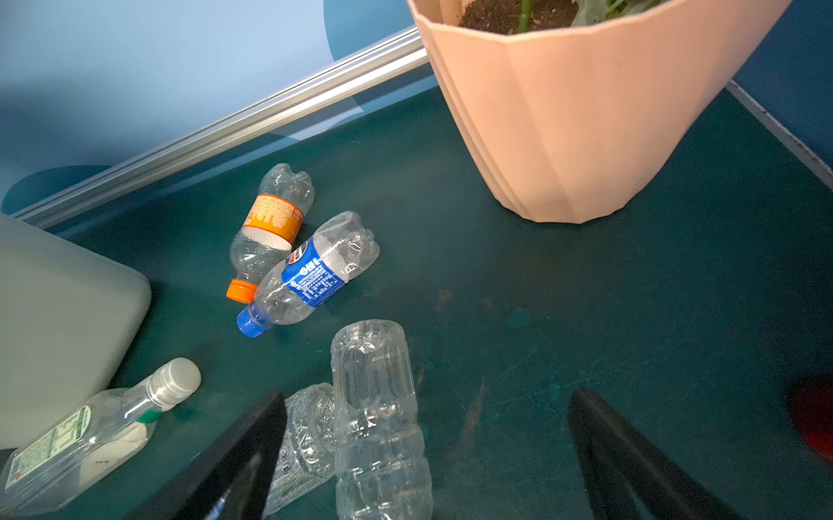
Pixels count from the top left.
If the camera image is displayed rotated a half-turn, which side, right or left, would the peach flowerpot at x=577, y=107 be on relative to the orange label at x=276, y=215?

left

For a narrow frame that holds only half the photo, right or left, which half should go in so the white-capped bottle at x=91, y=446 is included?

left

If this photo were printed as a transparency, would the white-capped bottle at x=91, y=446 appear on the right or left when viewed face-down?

right

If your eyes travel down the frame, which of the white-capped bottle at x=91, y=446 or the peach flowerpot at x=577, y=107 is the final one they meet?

the white-capped bottle

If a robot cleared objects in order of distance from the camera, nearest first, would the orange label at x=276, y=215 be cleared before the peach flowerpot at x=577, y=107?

no

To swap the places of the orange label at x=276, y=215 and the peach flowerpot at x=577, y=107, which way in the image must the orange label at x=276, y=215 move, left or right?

right

